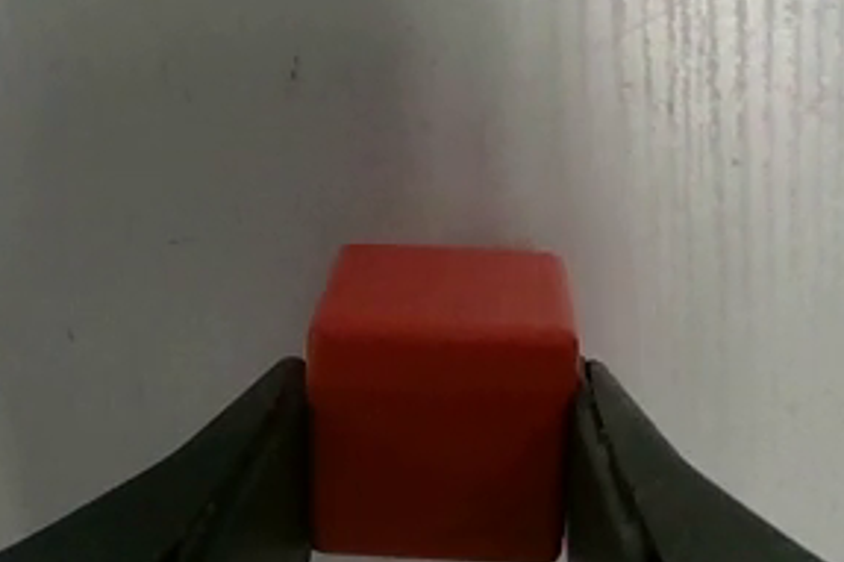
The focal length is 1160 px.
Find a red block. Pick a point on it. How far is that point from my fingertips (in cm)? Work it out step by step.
Where the fingertips would meet: at (442, 390), depth ≈ 14.9 cm
Red block: at (442, 348), depth ≈ 13.0 cm
Ahead = object depth − fingertip depth = 13.0 − 14.9 = -1.9 cm
Right of the fingertips ≈ 0.1 cm
Down from the fingertips ≈ -0.7 cm
Straight-line distance = √(ahead² + right² + down²) = √((-1.9)² + 0.1² + (-0.7)²) = 2.0 cm
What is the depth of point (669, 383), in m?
0.170
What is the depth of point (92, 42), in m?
0.153
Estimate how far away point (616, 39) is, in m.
0.154
